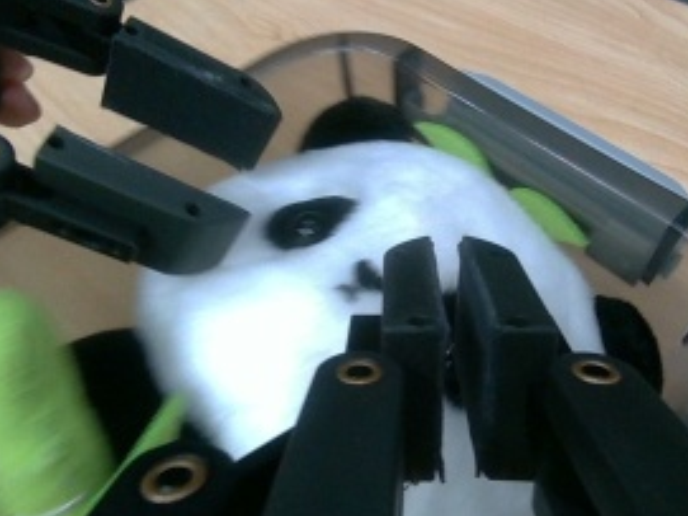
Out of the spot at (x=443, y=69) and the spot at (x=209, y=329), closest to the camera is the spot at (x=209, y=329).
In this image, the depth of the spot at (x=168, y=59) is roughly 5.3 inches.
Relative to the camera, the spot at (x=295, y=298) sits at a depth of 4.8 inches.
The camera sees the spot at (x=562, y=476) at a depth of 2.6 inches.
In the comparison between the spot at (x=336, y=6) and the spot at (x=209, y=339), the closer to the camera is the spot at (x=209, y=339).
